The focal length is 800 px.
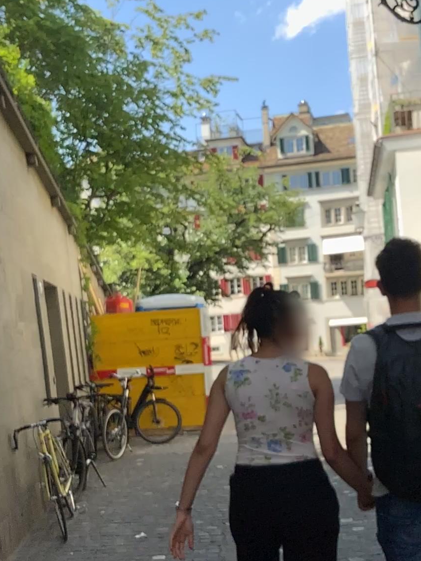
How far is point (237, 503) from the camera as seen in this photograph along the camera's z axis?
2.78 metres

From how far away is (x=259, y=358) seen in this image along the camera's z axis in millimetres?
2823

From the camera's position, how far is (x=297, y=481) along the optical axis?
2.71m

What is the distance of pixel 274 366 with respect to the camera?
2.78m

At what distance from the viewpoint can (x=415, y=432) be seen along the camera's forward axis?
91.4 inches

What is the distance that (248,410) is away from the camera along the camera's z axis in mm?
2740

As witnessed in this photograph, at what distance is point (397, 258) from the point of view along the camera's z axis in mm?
2674

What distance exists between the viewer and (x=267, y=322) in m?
2.82
